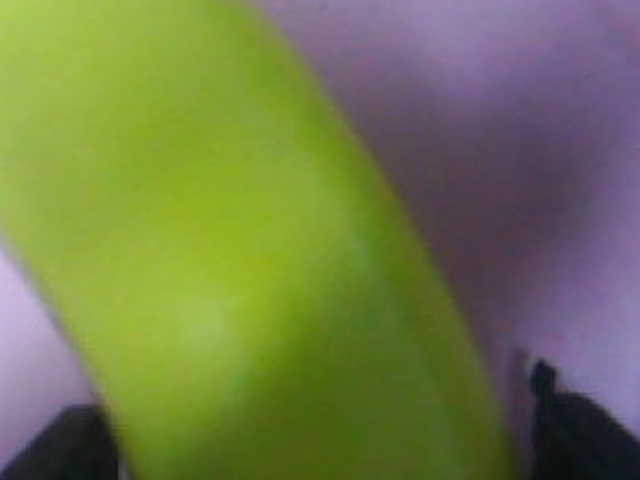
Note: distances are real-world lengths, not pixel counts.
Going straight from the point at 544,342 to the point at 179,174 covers 5.3cm.
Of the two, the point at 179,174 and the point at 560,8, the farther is the point at 560,8.
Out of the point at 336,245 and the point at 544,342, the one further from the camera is the point at 544,342.
